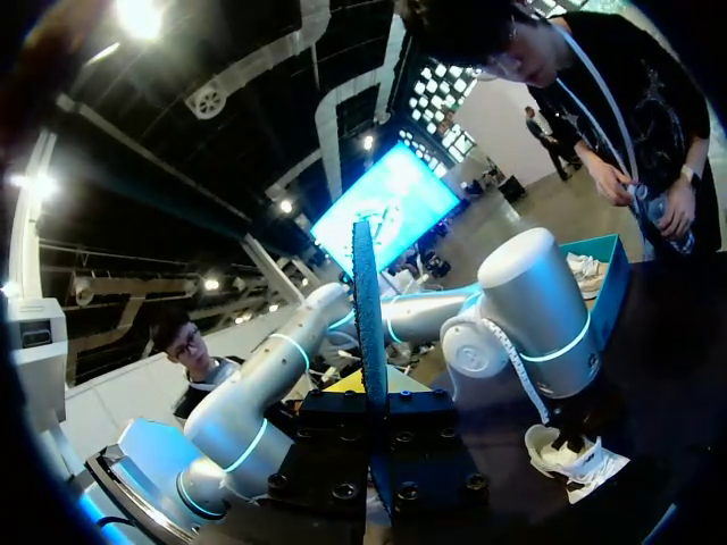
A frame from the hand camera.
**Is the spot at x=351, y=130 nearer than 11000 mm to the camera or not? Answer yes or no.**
Yes.

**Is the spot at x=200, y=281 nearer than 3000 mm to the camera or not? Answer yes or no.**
No.

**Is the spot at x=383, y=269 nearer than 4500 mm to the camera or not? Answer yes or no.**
Yes.

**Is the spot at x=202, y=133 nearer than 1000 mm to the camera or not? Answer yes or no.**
No.

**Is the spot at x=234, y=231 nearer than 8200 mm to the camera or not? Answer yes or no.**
Yes.

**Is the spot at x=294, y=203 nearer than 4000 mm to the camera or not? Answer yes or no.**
No.

